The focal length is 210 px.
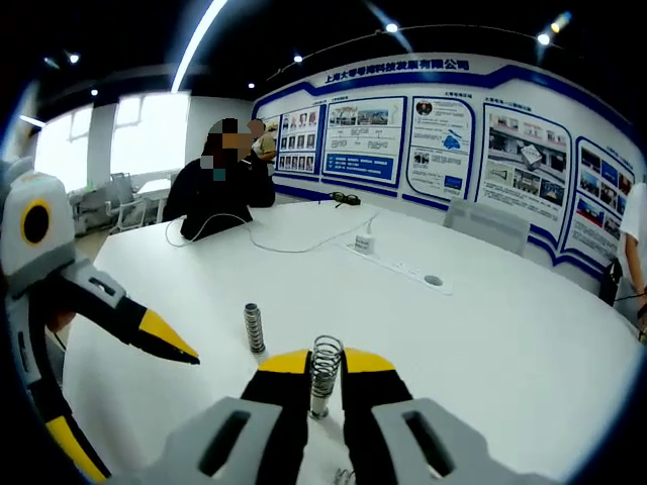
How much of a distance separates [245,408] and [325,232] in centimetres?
54.0

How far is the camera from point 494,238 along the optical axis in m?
0.727

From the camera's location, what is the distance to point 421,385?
0.165m

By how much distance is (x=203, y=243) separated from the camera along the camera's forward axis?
1.438ft

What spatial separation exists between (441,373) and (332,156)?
291.0 cm

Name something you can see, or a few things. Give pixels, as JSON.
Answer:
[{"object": "spring", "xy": [326, 352]}, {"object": "person", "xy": [217, 186]}]

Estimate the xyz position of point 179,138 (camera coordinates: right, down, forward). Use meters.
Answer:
(-3.063, -2.302, 3.166)

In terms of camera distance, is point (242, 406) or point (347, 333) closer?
point (242, 406)

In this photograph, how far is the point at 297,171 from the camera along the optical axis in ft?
10.811

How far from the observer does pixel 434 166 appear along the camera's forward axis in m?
1.808

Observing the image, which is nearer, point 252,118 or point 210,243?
point 210,243

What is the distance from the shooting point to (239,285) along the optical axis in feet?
0.995

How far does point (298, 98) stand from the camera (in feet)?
9.443

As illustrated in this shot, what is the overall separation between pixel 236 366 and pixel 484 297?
425mm

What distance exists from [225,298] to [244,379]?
13.8 centimetres

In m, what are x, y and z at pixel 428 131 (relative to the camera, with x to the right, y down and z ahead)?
(1.020, -1.195, 1.735)

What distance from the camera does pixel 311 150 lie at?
9.690ft

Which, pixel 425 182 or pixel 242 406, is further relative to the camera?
pixel 425 182
